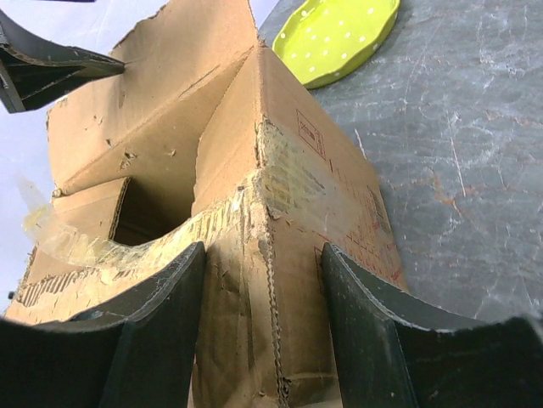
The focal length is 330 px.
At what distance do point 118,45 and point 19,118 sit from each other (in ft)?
1.22

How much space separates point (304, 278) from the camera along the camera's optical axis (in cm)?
12.2

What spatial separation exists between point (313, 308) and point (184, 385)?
0.05 m

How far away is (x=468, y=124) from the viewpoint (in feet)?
0.95

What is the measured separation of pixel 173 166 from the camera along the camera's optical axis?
0.887ft

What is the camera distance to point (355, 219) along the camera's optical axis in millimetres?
202

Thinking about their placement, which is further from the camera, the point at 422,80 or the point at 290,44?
the point at 290,44

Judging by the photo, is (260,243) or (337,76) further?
(337,76)

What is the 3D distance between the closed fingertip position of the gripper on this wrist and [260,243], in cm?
3.4

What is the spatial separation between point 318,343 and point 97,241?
0.600ft

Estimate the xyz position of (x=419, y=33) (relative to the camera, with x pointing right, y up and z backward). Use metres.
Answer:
(0.169, 0.193, -0.371)

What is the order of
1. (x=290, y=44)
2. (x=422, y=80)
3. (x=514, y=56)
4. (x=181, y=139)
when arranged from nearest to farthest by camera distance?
(x=181, y=139) → (x=514, y=56) → (x=422, y=80) → (x=290, y=44)

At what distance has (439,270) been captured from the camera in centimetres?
25.5

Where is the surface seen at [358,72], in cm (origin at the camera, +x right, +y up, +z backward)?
(10.9, 16.2, -40.5)

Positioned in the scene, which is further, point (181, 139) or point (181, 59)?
point (181, 139)

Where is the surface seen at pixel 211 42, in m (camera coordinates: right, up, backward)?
(-0.037, 0.103, -0.209)

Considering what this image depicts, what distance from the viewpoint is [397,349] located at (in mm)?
61

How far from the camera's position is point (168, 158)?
26.3cm

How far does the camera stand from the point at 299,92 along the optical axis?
20.7 centimetres

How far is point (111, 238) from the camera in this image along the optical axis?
0.830 ft

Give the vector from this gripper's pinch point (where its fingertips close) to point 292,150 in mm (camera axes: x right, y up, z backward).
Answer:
(13, 47, -13)

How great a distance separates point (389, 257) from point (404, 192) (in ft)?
0.28

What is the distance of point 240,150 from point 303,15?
44.6 cm

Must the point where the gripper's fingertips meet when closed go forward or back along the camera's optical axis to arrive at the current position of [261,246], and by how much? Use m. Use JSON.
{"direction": "back", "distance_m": 0.035}

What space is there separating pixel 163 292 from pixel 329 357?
0.206 feet

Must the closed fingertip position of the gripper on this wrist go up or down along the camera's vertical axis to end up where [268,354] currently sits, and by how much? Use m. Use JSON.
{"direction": "down", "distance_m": 0.023}

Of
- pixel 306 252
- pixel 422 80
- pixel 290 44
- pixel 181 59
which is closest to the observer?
pixel 306 252
